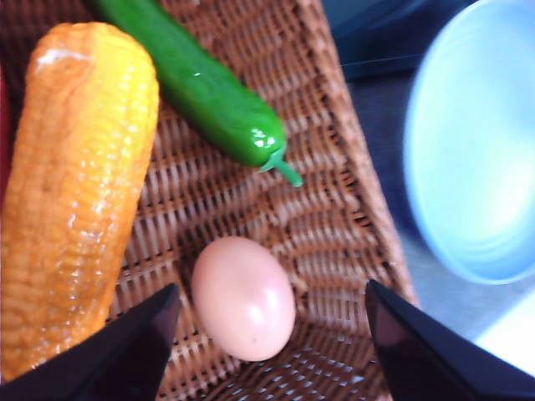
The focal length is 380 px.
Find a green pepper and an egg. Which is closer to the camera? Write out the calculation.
Green pepper: at (213, 88), depth ~ 17.7 cm
Egg: at (243, 297), depth ~ 15.7 cm
Compare the depths: 15.7 < 17.7
Closer to the camera: egg
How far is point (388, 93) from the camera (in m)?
0.286
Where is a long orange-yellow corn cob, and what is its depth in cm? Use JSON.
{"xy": [76, 192], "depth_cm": 12.8}
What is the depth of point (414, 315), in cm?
10.1
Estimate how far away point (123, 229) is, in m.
0.143
